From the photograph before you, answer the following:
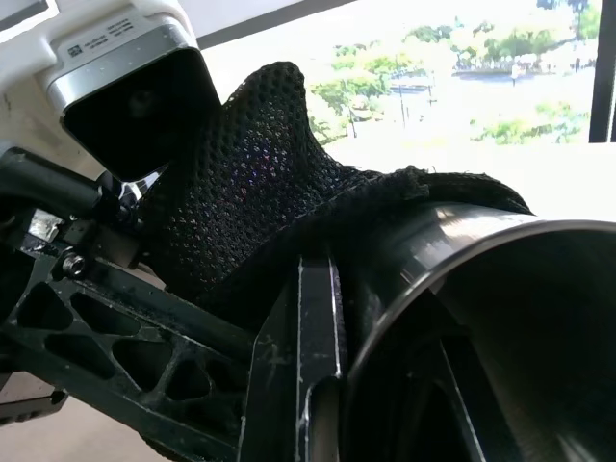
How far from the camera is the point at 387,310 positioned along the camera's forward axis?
0.062 metres

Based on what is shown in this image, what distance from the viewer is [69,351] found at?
0.255ft

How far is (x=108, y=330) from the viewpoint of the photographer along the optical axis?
0.079 meters

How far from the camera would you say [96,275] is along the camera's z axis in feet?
0.271

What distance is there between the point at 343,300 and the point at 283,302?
12 millimetres

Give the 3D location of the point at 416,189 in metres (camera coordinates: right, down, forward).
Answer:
(0.024, -0.009, 0.081)

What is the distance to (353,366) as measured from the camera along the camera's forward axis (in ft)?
0.199

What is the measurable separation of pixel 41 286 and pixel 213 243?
0.150 ft

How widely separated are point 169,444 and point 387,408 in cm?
4.2

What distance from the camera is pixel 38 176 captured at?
0.290 feet

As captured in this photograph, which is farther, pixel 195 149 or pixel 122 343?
pixel 195 149

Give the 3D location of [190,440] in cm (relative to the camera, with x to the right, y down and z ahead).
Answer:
(-2.2, 4.0, 7.2)

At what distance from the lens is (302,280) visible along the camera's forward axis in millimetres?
69

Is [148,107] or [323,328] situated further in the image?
[148,107]

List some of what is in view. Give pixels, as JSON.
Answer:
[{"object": "black drawstring pouch", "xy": [260, 174]}]

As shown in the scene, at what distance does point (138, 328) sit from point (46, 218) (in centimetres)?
3.6

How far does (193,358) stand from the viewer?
0.077m
